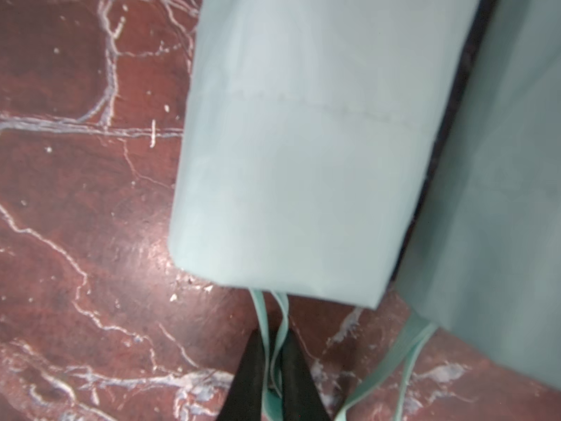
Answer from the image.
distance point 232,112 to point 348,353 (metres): 0.10
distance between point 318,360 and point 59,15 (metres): 0.16
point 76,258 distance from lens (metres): 0.09
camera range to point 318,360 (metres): 0.10
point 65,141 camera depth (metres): 0.09
